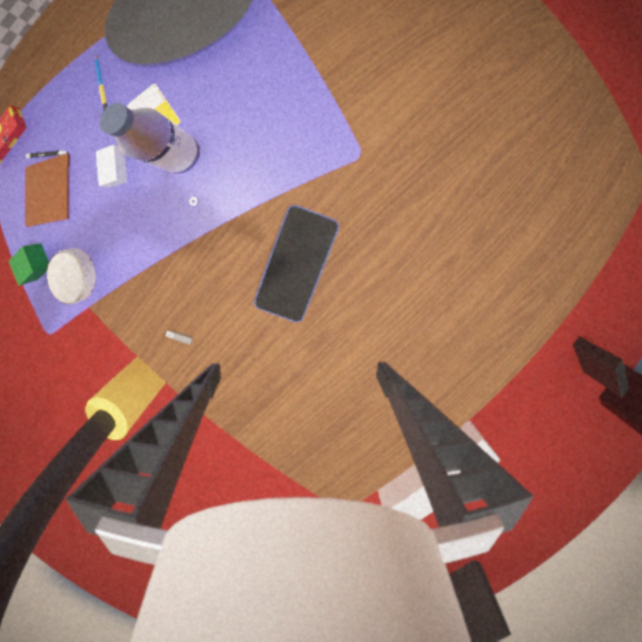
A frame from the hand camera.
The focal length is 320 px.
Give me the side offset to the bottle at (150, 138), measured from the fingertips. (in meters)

0.142 meters to the left

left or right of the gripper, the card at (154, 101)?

left

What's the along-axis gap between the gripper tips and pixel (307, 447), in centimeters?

around 26.9 centimeters

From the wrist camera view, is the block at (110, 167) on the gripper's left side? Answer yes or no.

yes

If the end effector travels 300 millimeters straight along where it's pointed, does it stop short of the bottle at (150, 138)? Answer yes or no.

no

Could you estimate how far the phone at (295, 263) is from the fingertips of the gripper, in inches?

around 10.7 inches

